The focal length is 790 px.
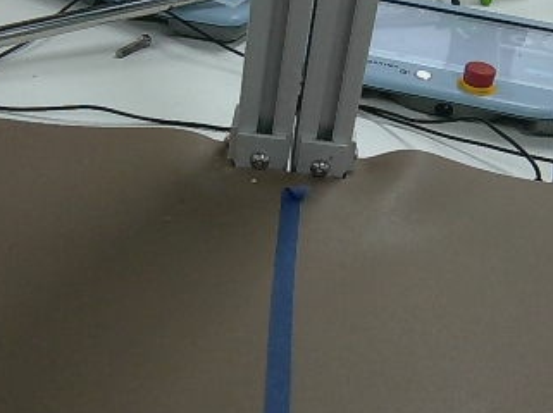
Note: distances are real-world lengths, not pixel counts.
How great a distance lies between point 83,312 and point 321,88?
0.159m

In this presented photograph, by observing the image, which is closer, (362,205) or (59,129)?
(362,205)

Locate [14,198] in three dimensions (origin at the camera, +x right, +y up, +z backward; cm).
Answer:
(-12.8, 0.4, -40.3)

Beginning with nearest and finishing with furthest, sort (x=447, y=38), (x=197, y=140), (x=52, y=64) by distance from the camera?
(x=197, y=140) → (x=52, y=64) → (x=447, y=38)

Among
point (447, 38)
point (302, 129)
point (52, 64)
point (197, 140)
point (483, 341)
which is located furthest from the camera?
point (447, 38)

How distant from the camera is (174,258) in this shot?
37.8 cm

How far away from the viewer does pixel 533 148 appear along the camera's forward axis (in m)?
0.704

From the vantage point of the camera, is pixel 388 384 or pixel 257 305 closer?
pixel 388 384

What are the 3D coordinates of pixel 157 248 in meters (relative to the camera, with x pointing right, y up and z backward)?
(-0.056, -0.019, -0.383)

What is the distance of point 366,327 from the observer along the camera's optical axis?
13.98 inches

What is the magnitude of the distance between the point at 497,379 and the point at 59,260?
200mm

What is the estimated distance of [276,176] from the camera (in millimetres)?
432

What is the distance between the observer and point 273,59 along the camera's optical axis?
0.399m

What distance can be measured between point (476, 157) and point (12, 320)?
0.453m

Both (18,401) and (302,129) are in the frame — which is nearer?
(18,401)

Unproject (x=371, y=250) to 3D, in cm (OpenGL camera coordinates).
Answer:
(4.7, -2.2, -39.8)

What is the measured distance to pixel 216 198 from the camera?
1.371 feet

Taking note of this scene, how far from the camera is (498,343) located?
14.00 inches

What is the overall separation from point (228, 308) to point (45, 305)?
76mm

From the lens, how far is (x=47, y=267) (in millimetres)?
366

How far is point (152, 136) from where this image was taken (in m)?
0.453

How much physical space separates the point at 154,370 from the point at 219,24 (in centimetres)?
52.6

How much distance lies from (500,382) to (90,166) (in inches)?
9.24
